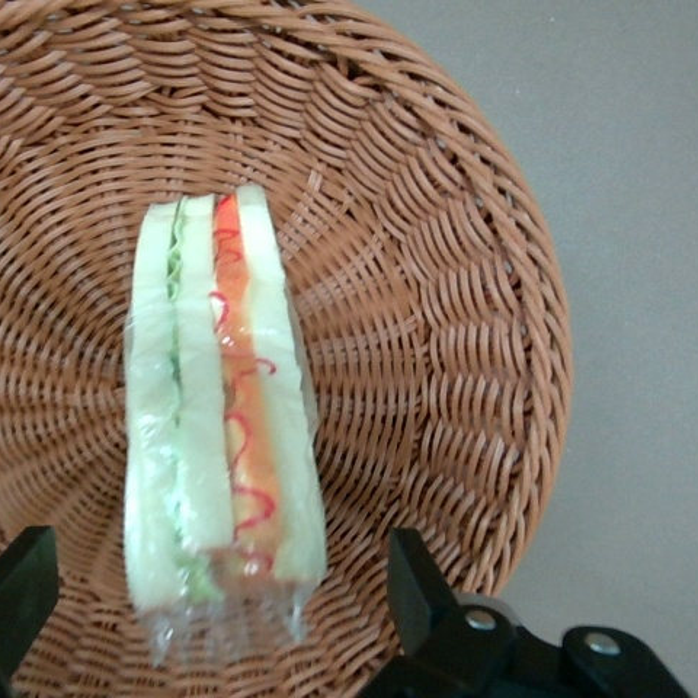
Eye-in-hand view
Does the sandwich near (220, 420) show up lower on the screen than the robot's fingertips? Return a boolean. false
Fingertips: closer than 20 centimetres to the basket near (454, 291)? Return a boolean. true
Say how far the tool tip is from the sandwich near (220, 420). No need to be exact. roughly 4 centimetres
